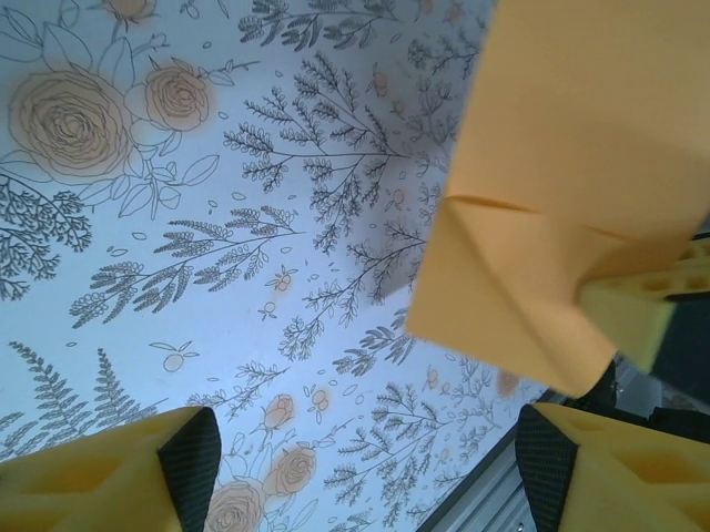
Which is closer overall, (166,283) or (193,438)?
(193,438)

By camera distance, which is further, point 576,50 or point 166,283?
point 166,283

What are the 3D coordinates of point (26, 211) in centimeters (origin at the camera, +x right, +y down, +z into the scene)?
(-12.0, -2.0, 15.4)

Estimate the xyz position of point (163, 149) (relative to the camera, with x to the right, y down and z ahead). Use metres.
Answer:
(-0.083, -0.050, 0.182)

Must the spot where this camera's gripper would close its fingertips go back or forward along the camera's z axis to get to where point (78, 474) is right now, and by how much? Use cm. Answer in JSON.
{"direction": "back", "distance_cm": 2.4}

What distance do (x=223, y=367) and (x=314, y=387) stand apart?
58mm

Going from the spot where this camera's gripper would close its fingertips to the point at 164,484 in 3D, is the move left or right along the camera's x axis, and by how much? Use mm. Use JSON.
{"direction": "left", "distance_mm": 34}

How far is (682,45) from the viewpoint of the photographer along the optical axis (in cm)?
14.0

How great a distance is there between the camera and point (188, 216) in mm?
191

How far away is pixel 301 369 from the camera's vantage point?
23.9cm

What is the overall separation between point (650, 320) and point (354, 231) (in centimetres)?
15.1

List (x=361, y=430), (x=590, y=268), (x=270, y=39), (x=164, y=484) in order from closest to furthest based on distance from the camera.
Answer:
(x=164, y=484)
(x=590, y=268)
(x=270, y=39)
(x=361, y=430)

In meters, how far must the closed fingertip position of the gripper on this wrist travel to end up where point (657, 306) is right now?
0.13

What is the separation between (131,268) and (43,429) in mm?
69

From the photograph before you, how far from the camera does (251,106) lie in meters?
0.20

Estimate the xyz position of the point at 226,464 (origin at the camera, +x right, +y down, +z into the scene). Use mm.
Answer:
(-66, 99, 215)

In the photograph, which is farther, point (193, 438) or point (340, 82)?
point (340, 82)

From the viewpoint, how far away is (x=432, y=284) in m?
0.21

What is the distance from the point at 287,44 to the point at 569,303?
184 mm

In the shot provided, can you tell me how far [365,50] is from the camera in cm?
24.6

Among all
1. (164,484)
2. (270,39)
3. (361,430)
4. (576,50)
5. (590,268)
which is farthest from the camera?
(361,430)

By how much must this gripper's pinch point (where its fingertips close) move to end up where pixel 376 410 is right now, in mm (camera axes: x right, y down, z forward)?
(10, 59, 186)

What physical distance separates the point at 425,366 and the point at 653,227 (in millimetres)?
177

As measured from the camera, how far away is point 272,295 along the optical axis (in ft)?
0.73

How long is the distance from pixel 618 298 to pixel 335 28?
0.19 meters

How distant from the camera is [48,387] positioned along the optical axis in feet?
0.54

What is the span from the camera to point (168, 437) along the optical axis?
0.07 m
